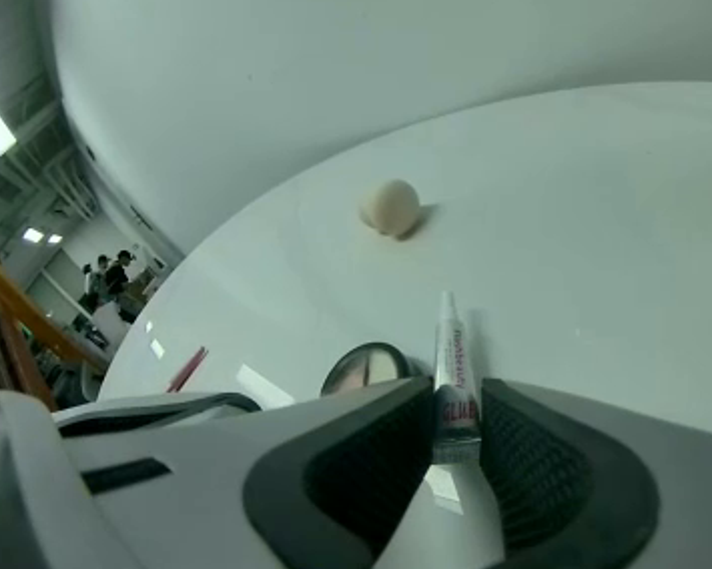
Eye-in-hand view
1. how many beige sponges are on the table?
just one
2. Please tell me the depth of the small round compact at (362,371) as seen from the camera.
0.146 m.
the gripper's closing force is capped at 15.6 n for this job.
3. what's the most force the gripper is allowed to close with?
it's capped at 15.6 n.
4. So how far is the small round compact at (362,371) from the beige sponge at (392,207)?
0.117 m.
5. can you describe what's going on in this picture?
a gripper with dark fingertips is reaching over a shiny white surface with a few small items on it, including a little tube, a beige sponge and a round compact. off to the left there's a big indoor space with bright ceiling lights and some people in the background.
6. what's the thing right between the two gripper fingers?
a small tube of glue
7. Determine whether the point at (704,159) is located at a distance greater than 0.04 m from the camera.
Yes.
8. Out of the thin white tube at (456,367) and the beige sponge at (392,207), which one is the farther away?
The beige sponge.
